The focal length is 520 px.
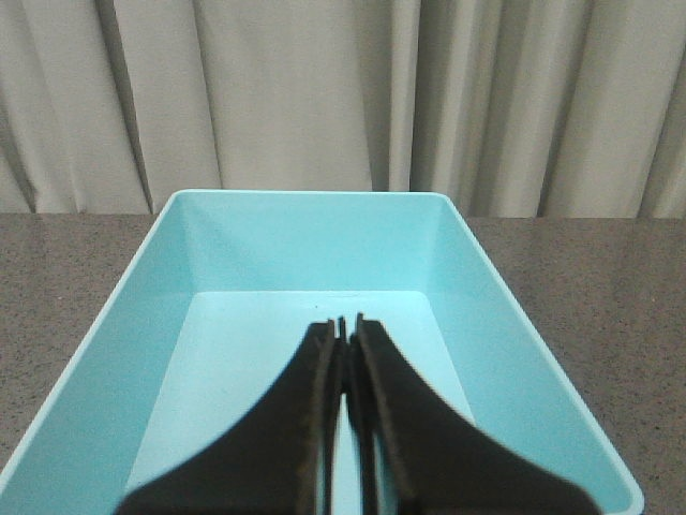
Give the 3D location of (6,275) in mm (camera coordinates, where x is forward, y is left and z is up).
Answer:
(516, 328, -40)

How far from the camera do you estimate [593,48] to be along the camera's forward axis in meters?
0.623

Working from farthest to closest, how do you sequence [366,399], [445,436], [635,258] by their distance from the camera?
[635,258] > [366,399] > [445,436]

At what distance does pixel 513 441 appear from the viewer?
30.3 cm

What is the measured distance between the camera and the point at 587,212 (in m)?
0.702

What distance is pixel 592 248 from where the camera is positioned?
2.012 feet

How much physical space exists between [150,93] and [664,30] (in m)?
0.569

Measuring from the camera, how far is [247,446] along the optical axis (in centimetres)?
6.9

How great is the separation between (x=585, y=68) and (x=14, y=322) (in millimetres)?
659

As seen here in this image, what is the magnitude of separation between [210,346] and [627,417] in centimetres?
31.4

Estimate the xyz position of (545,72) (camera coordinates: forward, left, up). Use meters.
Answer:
(0.610, -0.232, 0.186)

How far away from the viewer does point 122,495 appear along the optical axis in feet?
0.993

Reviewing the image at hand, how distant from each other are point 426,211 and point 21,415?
0.342 m

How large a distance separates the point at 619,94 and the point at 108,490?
2.096 feet

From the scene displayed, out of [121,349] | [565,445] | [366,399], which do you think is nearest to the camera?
[366,399]

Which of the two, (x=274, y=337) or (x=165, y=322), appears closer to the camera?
(x=165, y=322)

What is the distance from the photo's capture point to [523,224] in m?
0.668

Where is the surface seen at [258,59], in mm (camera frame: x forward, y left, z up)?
(584, 94, 193)

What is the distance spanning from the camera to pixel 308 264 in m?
0.488

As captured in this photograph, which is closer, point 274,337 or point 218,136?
point 274,337

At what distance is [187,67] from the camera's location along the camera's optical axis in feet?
1.861

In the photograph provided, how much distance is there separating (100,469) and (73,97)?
1.435ft

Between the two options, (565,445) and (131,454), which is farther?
(131,454)
